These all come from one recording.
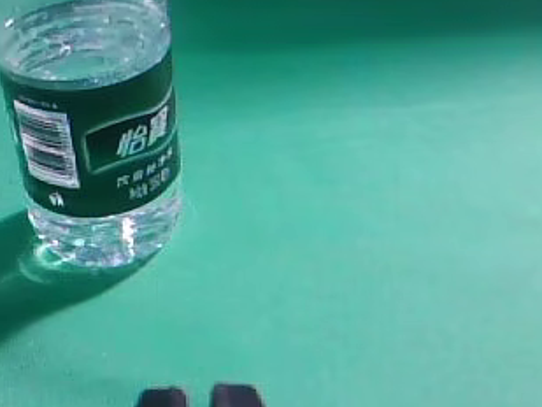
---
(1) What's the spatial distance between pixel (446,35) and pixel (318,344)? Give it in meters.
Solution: approx. 0.231 meters
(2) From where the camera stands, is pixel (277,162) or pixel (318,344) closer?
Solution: pixel (318,344)
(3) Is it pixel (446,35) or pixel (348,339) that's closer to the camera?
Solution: pixel (348,339)
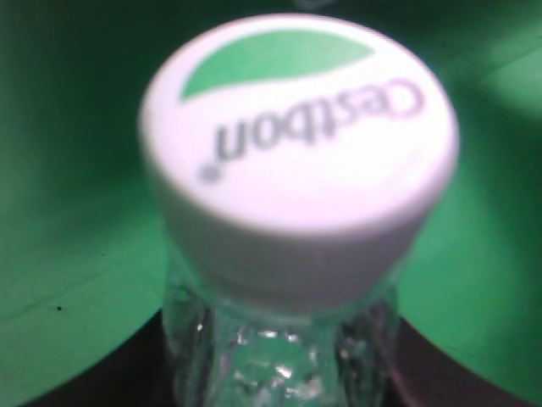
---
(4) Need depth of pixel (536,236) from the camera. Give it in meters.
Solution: approx. 0.333 meters
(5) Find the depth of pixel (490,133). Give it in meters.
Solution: approx. 0.371 meters
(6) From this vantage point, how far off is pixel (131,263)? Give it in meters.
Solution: approx. 0.344 meters
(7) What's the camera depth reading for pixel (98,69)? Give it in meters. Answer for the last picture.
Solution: approx. 0.421 meters
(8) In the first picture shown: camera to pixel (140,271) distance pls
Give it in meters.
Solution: approx. 0.325 meters
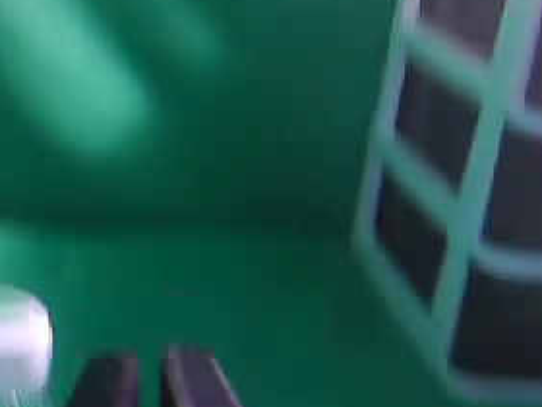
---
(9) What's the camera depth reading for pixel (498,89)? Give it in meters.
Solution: approx. 0.577 meters
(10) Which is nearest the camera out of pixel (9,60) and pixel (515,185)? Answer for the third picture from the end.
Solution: pixel (9,60)
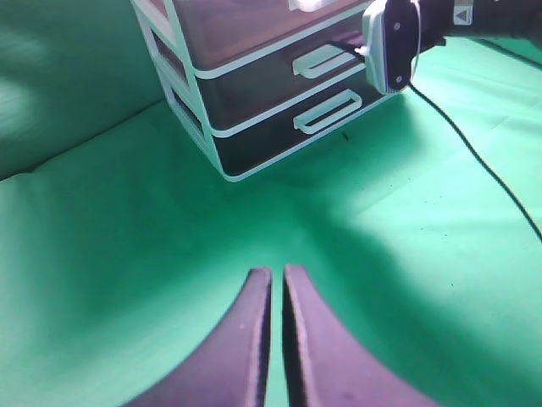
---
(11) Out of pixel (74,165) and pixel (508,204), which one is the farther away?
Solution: pixel (74,165)
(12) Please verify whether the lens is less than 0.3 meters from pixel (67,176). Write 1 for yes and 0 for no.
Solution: 0
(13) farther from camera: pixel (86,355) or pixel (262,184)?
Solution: pixel (262,184)
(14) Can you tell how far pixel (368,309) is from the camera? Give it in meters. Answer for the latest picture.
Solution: approx. 0.483 meters
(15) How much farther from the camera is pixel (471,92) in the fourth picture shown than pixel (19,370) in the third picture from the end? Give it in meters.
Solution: 0.370 meters
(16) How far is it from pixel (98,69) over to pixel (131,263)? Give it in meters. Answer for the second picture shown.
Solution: approx. 0.204 meters
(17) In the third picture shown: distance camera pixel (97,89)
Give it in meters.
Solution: approx. 0.693 meters
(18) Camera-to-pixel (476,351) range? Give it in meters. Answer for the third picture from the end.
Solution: approx. 0.304 meters
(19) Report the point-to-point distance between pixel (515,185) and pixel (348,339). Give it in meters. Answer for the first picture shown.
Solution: approx. 0.113 meters
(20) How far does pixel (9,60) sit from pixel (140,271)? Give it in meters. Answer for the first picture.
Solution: approx. 0.097 meters
